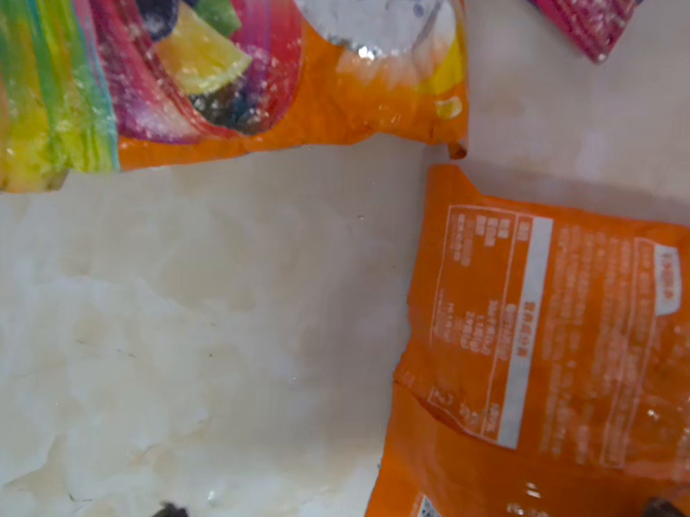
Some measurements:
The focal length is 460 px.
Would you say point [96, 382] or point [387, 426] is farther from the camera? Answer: point [96, 382]
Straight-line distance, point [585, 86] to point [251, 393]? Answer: 12.9cm
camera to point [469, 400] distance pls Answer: 10.4cm
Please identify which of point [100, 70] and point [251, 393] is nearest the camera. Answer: point [100, 70]
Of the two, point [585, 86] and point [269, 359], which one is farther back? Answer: point [269, 359]
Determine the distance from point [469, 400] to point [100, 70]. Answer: 10.7cm
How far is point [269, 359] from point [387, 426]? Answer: 4.0cm
